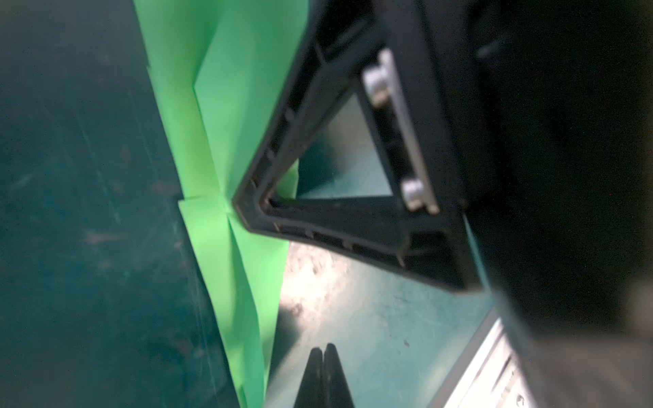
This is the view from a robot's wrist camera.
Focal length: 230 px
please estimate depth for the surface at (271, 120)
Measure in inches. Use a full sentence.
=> In this image, the depth of the surface at (271, 120) is roughly 2.4 in.
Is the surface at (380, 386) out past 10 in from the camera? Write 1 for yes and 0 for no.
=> 0
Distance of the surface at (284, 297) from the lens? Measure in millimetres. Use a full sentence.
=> The camera sees the surface at (284, 297) at a depth of 106 mm.
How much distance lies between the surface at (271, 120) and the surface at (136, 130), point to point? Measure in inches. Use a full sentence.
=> A string stretched from the surface at (271, 120) to the surface at (136, 130) would measure 2.1 in.
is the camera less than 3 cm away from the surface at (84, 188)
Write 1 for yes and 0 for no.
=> 0
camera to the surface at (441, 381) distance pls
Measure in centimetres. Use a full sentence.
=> The surface at (441, 381) lies at roughly 16.2 cm from the camera.
